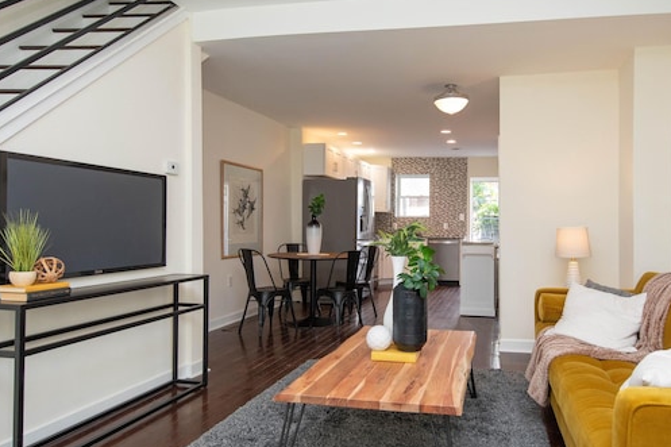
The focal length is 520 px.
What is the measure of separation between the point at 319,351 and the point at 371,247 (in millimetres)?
2257

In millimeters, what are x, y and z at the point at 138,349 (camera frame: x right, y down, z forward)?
(-1295, 830, 3488)

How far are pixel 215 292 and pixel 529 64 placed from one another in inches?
153

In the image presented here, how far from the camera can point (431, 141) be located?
851 centimetres

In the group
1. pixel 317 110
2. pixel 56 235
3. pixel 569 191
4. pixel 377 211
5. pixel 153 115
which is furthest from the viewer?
pixel 377 211

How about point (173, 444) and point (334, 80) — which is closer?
point (173, 444)

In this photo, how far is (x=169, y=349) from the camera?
3.80 metres

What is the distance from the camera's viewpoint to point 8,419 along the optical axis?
2559mm

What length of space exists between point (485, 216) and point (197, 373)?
7.78m

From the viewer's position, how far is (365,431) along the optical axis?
108 inches

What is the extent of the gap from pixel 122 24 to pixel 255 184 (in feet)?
9.81

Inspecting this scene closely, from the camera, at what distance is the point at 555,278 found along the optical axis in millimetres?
4584

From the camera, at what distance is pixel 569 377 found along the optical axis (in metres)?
2.38

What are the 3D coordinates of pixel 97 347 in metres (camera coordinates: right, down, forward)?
(-1.41, 0.74, 3.16)

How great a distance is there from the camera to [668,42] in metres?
3.77

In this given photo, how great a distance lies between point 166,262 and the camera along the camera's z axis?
3.75 meters

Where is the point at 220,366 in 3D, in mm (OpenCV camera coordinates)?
(-918, 1150, 4208)

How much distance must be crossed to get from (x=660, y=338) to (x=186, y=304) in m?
2.98

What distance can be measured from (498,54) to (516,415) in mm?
2727

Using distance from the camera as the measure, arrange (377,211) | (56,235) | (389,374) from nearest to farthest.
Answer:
(389,374) < (56,235) < (377,211)

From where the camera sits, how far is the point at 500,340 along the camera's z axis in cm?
473

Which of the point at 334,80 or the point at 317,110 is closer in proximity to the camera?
the point at 334,80

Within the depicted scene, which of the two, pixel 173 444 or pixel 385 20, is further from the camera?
pixel 385 20
